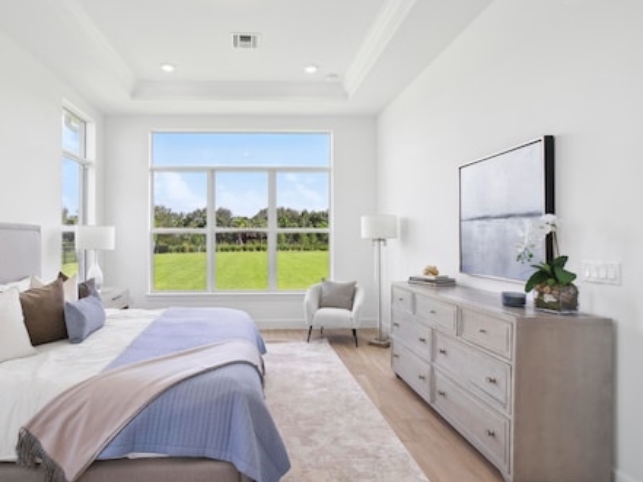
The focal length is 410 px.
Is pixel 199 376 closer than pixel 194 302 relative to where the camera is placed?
Yes

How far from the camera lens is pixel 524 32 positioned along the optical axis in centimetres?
277

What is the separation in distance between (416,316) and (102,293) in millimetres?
3014

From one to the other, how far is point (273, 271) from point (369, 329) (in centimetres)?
151

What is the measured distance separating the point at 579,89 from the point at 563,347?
1.33 meters

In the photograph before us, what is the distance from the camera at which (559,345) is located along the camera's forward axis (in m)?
2.17

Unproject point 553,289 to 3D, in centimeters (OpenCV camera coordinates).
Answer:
(116, 24, 228)

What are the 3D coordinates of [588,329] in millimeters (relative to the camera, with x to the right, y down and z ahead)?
(1256, 425, 2174)

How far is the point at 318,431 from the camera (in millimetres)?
2686

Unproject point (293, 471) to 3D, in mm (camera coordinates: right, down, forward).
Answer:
(-161, 1240, 2226)

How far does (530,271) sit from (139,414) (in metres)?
2.29

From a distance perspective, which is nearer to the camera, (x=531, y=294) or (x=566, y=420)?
(x=566, y=420)

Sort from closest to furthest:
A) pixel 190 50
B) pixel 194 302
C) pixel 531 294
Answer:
pixel 531 294 < pixel 190 50 < pixel 194 302

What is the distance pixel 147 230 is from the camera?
527 cm

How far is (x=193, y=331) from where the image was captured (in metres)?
2.67

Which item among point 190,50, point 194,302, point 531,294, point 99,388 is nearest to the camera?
point 99,388

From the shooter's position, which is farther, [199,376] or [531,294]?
[531,294]

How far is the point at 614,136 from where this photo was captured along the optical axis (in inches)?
85.6

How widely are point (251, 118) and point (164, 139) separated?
1.24m

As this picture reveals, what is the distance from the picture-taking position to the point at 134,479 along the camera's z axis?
162 centimetres

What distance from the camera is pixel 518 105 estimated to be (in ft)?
9.33

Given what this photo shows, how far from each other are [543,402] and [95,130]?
5.23 metres

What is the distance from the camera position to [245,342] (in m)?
2.49
